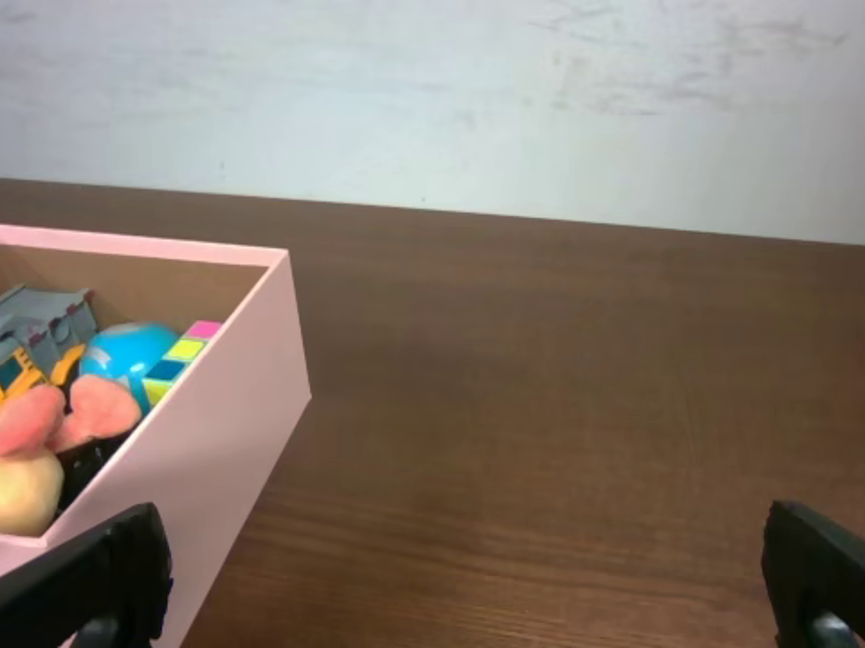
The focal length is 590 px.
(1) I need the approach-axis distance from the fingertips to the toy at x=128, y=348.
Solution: approx. 8 inches
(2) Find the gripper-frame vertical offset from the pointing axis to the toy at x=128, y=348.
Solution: 3 inches down
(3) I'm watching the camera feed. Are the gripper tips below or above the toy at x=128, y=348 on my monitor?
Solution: below
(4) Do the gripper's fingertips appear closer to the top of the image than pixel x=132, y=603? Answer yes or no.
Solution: yes
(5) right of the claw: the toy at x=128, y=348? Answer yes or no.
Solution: no
